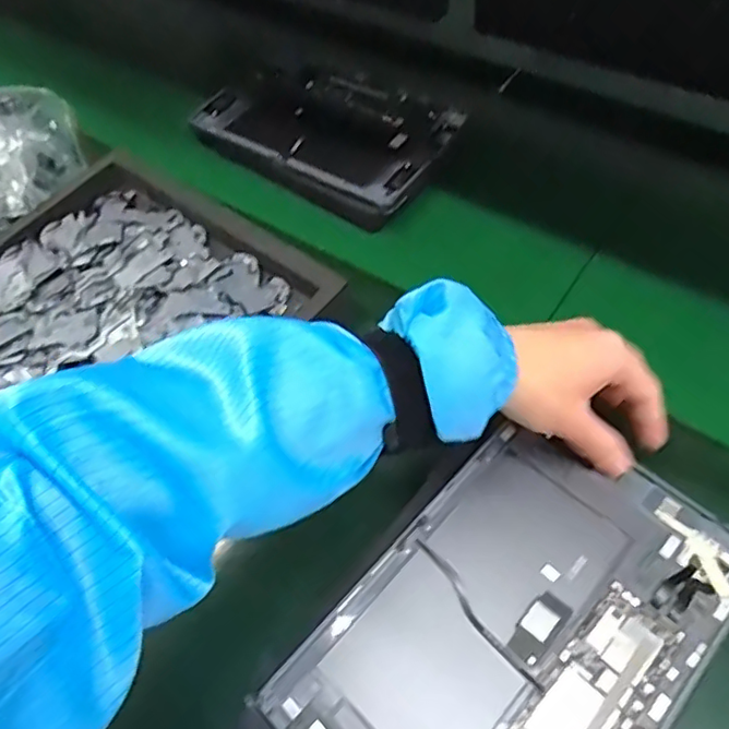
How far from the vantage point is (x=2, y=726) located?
0.686ft

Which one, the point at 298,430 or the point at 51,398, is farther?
the point at 298,430

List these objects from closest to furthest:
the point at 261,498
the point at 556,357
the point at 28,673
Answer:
the point at 28,673 < the point at 261,498 < the point at 556,357

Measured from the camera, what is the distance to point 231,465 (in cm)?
26.8

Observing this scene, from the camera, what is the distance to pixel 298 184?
0.598 m

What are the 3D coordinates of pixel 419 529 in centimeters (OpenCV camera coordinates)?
(3.4, 10.2, 38.4)

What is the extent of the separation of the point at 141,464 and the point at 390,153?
0.446 m

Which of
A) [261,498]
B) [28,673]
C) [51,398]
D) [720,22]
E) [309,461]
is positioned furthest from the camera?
[720,22]

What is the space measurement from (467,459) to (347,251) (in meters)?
0.245

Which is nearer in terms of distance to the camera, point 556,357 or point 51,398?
point 51,398

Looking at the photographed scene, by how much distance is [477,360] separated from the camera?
31.5 cm

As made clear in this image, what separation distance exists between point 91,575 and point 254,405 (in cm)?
9.7

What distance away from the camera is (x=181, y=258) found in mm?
519

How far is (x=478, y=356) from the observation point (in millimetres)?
315

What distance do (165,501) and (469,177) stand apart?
0.605 meters

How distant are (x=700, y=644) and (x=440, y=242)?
37.9 cm

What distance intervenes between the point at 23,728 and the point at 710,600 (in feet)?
1.113

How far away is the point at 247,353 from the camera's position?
30.0 centimetres

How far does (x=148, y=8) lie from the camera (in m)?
0.918

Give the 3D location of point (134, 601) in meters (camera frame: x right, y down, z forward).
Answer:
(-0.094, 0.097, 0.255)

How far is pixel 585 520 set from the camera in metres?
0.385

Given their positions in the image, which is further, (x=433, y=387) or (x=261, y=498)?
(x=433, y=387)

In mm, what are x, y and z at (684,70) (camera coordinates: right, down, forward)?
(287, -264, 559)
